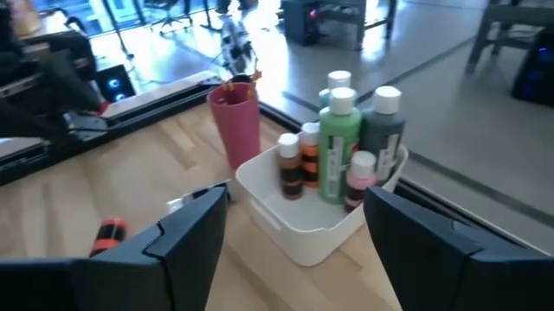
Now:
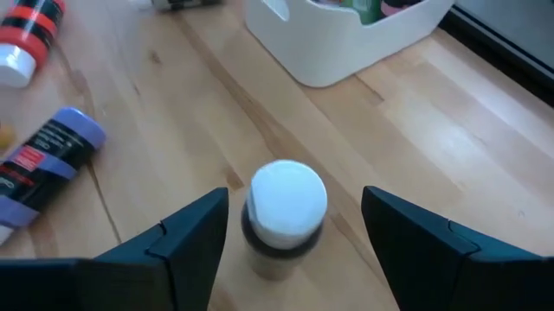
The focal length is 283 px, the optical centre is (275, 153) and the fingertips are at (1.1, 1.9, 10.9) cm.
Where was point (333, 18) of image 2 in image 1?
[309, 236]
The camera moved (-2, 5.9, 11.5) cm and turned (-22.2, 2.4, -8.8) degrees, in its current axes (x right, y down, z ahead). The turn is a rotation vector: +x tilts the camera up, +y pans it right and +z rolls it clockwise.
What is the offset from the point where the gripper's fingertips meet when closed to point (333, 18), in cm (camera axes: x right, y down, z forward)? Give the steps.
Same point in image 1: (309, 236)
Lens distortion: small
Corrected for the turn = (309, 236) rotated by (22.2, -2.4, 8.8) degrees = (292, 127)
Shift in y = 127 − 18 = 109 px
Pixels from centre = 127 − 153 = -26 px
Depth = (focal length × move down − pixels from centre × move ahead) ÷ shift = (283 × 5.9 − (-26) × 11.5) ÷ 109 = (1669.7 − (-299)) ÷ 109 = 1968.7 ÷ 109 = 18.1 cm
Right of the camera = (x − centre x) × depth ÷ focal length = (333 − 275) × 18.1 ÷ 283 = 3.7 cm
Down from the camera = (y − centre y) × depth ÷ focal length = (18 − 153) × 18.1 ÷ 283 = -8.6 cm
Offset = (right, down, depth) − fingertips = (3.7, -8.6, 18.1) − (1.1, 1.9, 10.9) = (2.6, -10.5, 7.2) cm
Is that point where the fingertips would close? no
